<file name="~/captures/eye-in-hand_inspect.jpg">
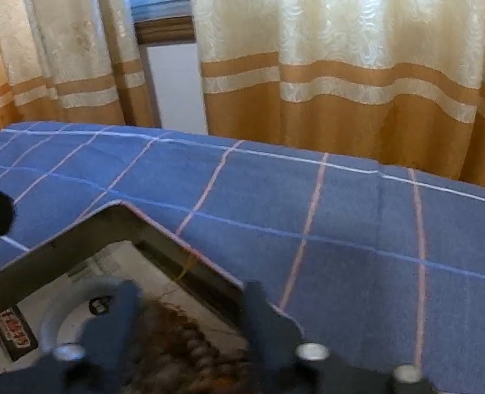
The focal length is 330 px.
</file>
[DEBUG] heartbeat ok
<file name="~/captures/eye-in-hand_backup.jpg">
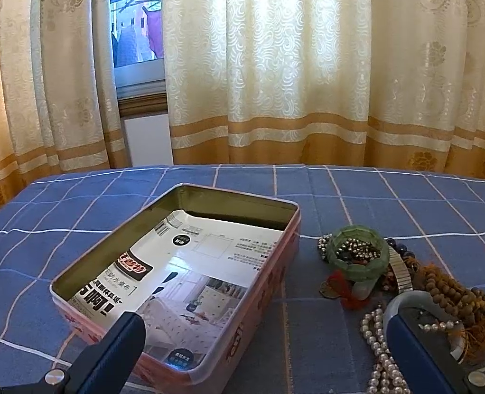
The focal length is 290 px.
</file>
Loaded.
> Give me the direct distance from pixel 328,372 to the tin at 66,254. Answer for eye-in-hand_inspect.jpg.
17.9 cm
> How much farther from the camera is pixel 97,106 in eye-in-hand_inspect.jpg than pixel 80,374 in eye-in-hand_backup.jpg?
61.6 cm
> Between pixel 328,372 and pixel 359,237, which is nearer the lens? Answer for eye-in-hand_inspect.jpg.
pixel 328,372
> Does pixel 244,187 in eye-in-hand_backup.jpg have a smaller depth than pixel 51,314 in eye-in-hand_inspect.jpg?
no
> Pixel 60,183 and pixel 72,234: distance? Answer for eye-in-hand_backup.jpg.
24.0 cm
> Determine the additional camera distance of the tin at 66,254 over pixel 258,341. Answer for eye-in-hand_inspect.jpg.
10.4 cm
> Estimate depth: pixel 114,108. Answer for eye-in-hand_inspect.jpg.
69.6 cm
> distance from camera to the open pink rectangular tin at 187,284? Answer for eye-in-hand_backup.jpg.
25.6 cm
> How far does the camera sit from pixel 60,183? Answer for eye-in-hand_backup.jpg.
50.9 cm
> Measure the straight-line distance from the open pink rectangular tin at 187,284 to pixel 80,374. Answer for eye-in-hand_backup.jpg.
19.7 cm
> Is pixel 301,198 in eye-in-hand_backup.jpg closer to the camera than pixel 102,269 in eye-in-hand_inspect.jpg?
no
